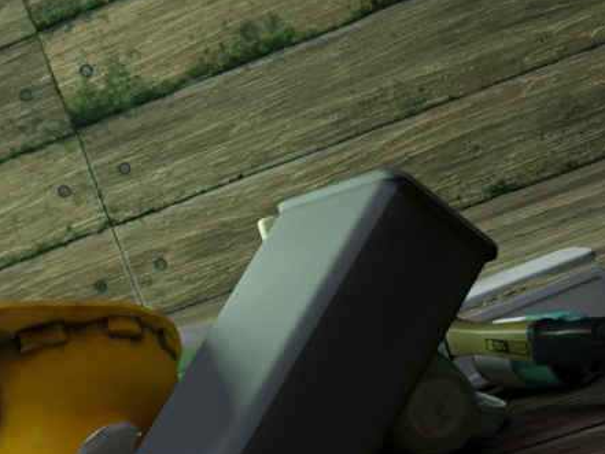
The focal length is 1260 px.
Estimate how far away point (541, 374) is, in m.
0.93
